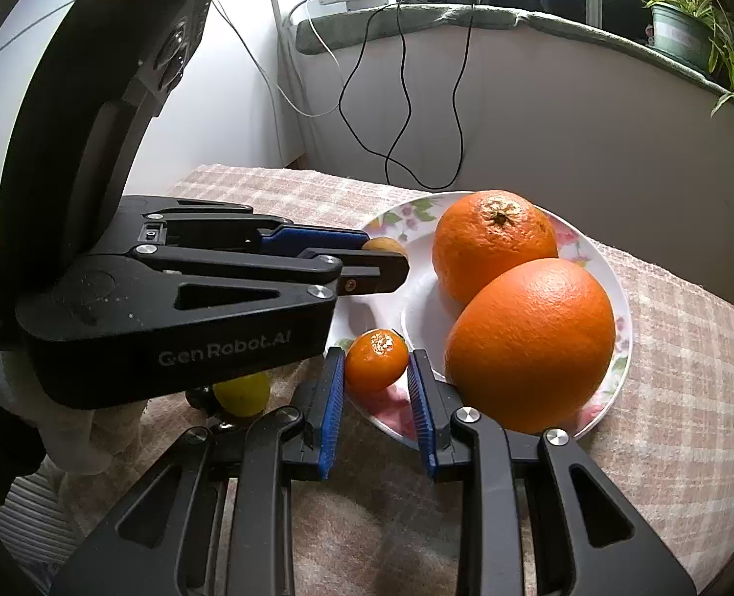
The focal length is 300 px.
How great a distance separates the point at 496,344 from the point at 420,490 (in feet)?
0.281

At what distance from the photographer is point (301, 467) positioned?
2.66 inches

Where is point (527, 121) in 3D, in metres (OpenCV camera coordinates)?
(0.260, -0.282, 0.376)

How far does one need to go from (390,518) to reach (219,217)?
0.523ft

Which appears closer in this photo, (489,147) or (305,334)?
(305,334)

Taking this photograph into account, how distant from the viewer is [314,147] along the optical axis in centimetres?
63.6

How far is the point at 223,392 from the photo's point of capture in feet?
0.467

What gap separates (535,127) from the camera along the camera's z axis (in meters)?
0.377

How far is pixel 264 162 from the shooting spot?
573mm

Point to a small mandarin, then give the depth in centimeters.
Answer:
(377, 360), 11.3 centimeters

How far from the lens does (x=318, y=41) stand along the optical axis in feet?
1.333

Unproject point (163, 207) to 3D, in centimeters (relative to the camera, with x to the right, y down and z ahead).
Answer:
(-9.4, -4.0, 11.1)

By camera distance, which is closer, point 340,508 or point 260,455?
point 260,455

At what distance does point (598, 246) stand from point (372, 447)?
9.23 inches

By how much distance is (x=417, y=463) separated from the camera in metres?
0.132

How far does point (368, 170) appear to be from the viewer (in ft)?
1.976

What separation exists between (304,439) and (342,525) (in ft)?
0.264

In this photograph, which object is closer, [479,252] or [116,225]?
[116,225]
